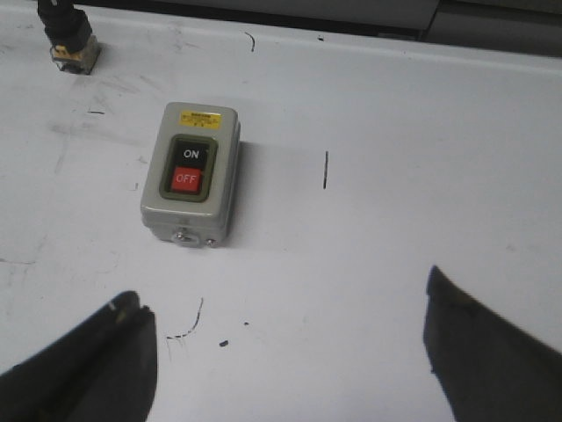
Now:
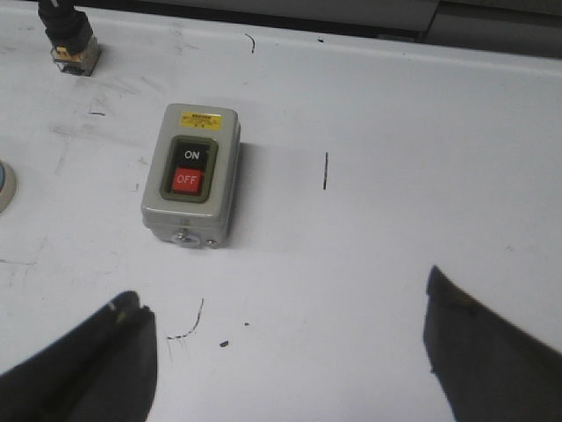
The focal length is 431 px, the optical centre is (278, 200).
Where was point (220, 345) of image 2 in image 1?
[220, 344]
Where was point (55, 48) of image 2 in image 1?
[54, 47]
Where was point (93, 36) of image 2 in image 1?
[92, 34]
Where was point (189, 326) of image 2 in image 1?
[188, 326]
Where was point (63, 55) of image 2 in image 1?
[62, 54]
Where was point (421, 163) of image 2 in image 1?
[421, 163]
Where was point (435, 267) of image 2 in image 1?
[435, 267]
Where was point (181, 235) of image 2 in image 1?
[180, 234]
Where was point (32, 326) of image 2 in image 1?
[31, 326]
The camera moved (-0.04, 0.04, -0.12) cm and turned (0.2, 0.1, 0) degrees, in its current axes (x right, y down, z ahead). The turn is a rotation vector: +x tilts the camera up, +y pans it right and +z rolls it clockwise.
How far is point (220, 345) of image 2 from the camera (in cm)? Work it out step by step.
Same point in image 1: (220, 344)
Lens distortion: small
Corrected for the turn = (220, 344) rotated by (-0.2, -0.1, 0) degrees = (219, 346)
Parallax in x = 219 − 220 = -1 px, too small to triangulate
Estimated depth ≈ 29.8 cm
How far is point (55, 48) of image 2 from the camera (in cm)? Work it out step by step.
Same point in image 1: (54, 47)
Lens distortion: small
Corrected for the turn = (54, 47) rotated by (-0.2, -0.1, 0) degrees = (53, 49)
Parallax in x = 53 − 55 = -2 px, too small to triangulate
Estimated depth ≈ 37.7 cm
